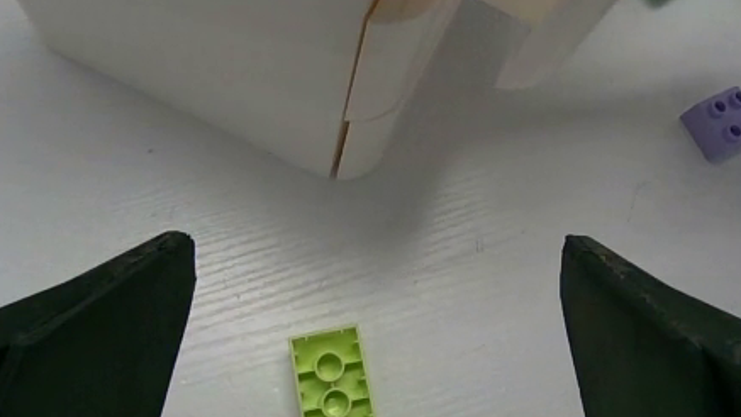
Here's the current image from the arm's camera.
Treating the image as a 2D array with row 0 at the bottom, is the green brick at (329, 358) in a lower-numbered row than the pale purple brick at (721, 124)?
Yes
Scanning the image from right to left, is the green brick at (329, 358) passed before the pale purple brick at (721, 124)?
No
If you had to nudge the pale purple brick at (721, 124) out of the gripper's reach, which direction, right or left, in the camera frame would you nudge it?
Right
